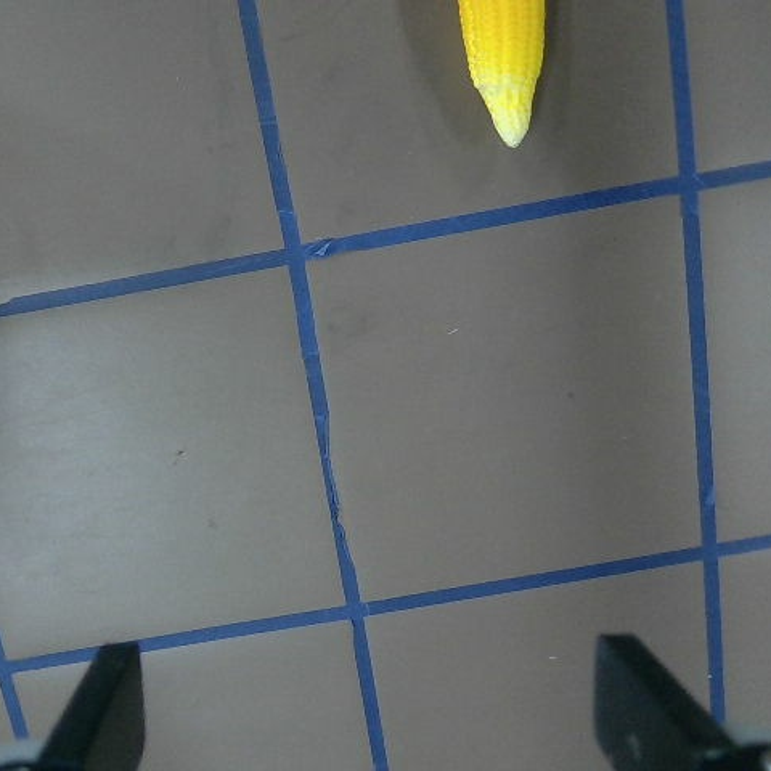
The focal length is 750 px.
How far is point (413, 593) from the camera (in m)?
0.49
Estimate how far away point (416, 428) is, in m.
0.47
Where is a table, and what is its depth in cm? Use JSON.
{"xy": [111, 482], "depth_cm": 47.5}
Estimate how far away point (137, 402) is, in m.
0.46
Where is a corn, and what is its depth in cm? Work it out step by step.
Location: (501, 57)
Endpoints: (469, 73), (540, 73)
Size in the image = 540 - 469 = 71 px
True size ~ 3.7 cm
Depth = focal length * true size / size in the image = 750 * 3.7 / 71 = 39.1 cm
